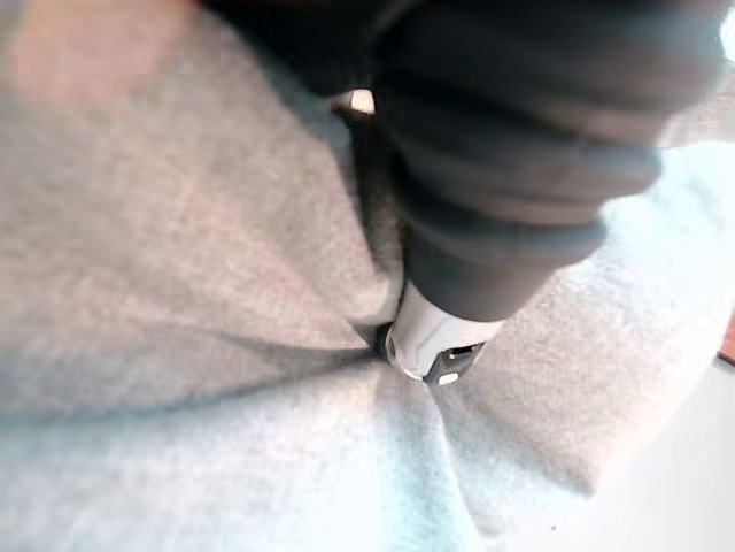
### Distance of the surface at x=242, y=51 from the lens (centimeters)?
The camera is 6.0 centimeters from the surface at x=242, y=51.

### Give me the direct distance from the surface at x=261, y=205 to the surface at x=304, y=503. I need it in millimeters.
Close to 59 millimeters.

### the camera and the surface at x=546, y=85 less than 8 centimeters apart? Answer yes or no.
Yes.

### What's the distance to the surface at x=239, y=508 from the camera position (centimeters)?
6.4 centimeters, roughly.

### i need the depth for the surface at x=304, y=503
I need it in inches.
Its depth is about 2.8 inches.

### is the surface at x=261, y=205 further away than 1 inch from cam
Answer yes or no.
Yes.

